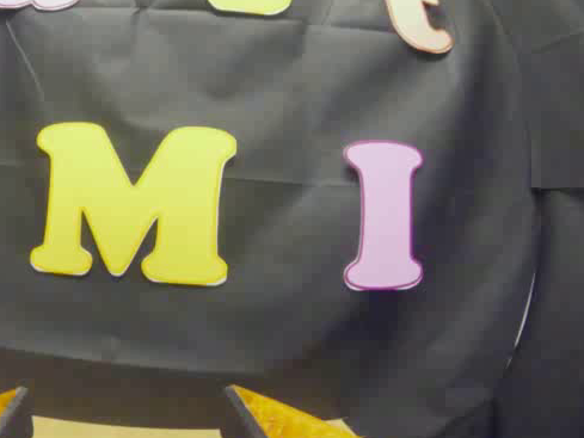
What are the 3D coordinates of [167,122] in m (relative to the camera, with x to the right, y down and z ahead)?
(-0.204, -0.195, 0.646)

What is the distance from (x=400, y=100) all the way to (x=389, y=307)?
17.69 inches

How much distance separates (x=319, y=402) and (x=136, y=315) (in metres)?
0.43

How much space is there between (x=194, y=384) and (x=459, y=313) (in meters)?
0.58

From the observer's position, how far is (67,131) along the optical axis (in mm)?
602

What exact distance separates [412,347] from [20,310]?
2.564 feet

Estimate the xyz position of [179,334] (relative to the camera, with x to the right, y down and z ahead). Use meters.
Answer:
(-0.184, 0.226, 0.632)

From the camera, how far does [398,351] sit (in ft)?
2.49

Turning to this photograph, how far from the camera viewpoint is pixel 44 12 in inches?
23.51

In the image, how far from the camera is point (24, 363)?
21.97 inches

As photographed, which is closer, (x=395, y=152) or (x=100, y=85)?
(x=100, y=85)

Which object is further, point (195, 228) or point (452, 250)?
point (452, 250)

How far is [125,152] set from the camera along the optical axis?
62.6 cm

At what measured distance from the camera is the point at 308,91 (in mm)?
719

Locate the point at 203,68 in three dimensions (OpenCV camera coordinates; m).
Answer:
(-0.138, -0.316, 0.671)

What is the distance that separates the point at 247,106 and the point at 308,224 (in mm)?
257

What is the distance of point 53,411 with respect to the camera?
0.59m

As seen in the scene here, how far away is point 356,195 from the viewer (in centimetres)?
72.4

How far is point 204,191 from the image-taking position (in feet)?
2.14

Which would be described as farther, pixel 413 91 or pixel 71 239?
pixel 413 91

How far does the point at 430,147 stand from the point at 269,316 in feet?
1.63
